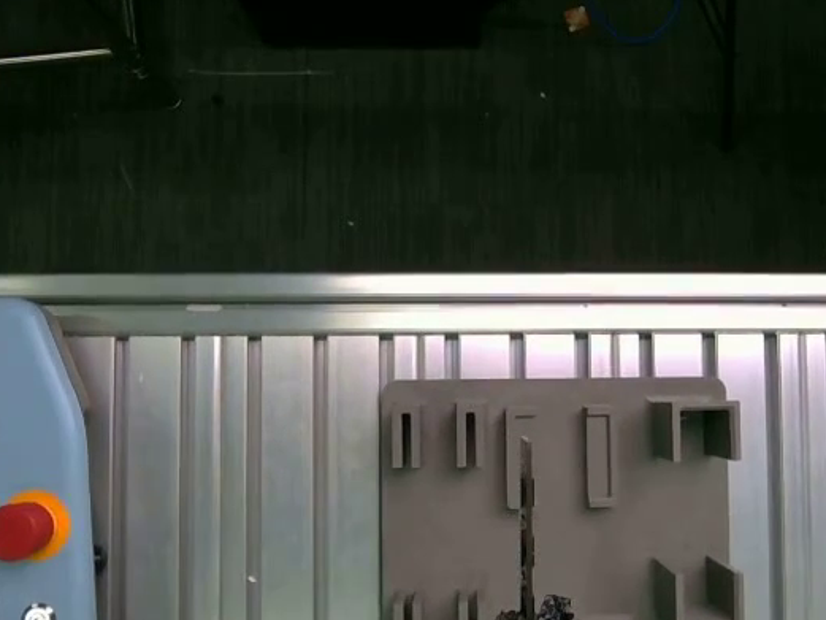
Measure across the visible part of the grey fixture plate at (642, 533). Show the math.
Actual size: about 20.5 cm
Opposite edges: (382, 538), (728, 533)
Size in pixels = sqrt((728 - 382)^2 + (538 - 533)^2) = 346 px
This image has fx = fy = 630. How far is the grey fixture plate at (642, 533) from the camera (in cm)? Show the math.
Depth = focal length * actual size / size in pixels = 630 * 20.5 / 346 = 37.3 cm
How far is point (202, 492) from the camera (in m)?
0.37
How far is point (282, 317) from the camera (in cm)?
37.7
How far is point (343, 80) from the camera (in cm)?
117.5
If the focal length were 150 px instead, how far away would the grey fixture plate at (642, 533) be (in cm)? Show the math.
Depth = focal length * actual size / size in pixels = 150 * 20.5 / 346 = 8.9 cm
